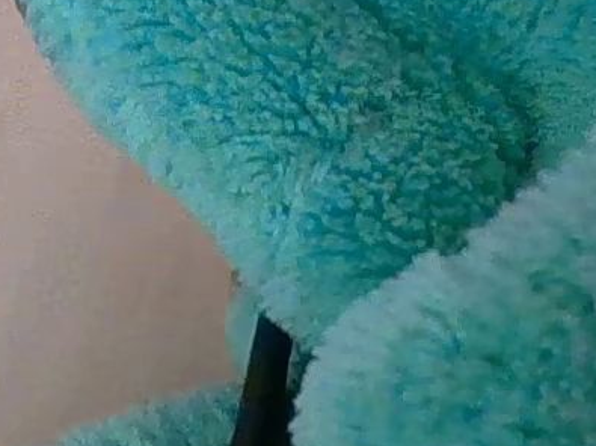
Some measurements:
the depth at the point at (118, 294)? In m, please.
Roughly 0.142 metres.
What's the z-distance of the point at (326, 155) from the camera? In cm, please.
About 9.1 centimetres.
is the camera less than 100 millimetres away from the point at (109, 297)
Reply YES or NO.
NO
